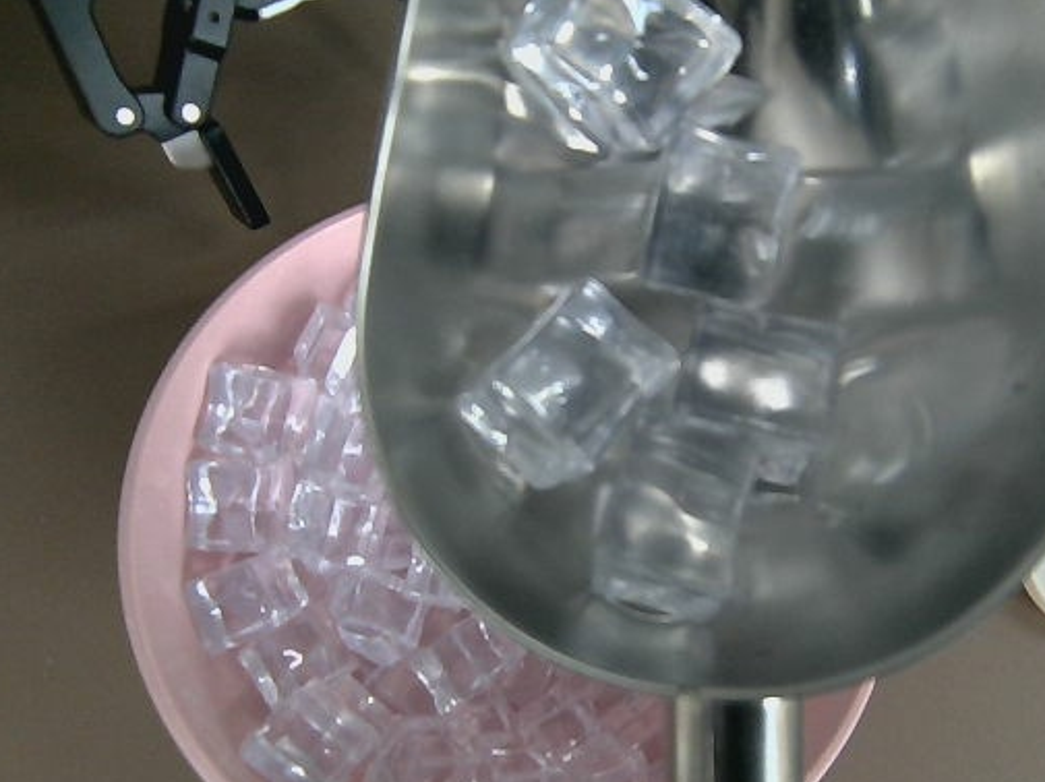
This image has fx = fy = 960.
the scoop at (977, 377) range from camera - 12.9 centimetres
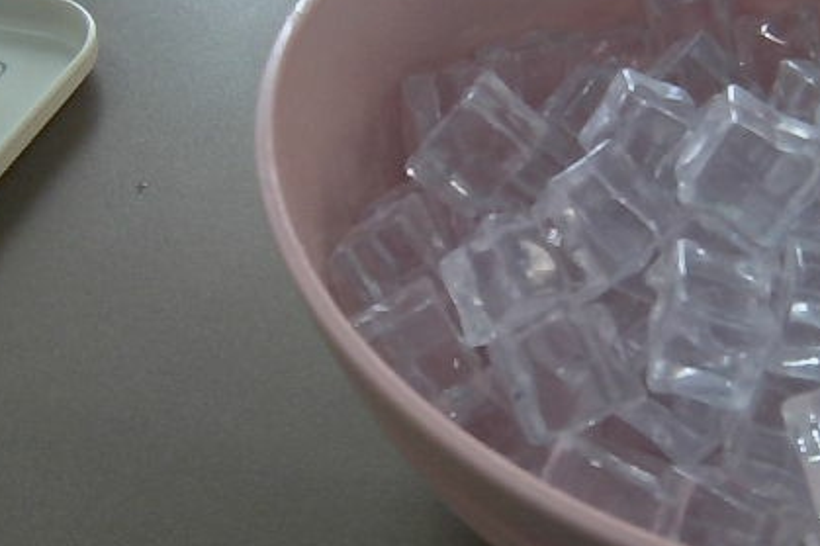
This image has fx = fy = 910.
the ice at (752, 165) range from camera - 19.3 centimetres
